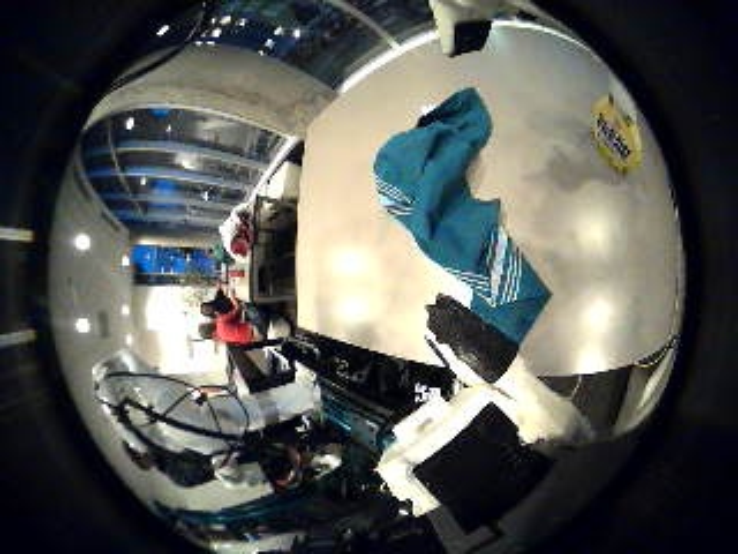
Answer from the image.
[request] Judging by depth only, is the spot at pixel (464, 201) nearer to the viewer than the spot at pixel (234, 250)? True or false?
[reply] True.
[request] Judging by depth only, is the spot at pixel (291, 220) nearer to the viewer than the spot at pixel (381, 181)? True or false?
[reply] False.
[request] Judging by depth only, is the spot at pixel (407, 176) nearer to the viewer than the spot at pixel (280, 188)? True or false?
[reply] True.
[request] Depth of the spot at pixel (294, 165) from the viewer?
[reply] 5.9 feet.
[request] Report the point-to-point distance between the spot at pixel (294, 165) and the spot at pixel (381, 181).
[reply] 6.8 feet.
